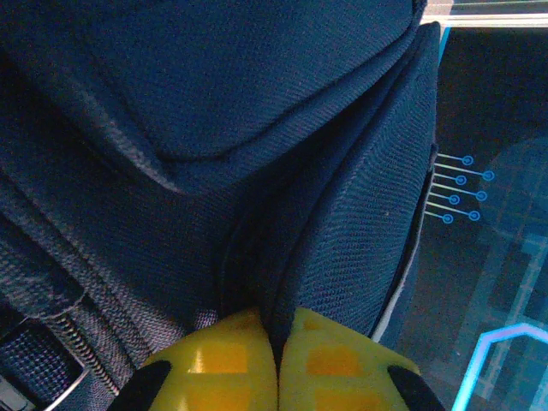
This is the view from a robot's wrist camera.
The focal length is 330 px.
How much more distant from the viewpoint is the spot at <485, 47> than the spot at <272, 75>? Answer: ~51.8 cm.
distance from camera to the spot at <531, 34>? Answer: ~55.3 cm.
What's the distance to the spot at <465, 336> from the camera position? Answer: ~59.9 cm.
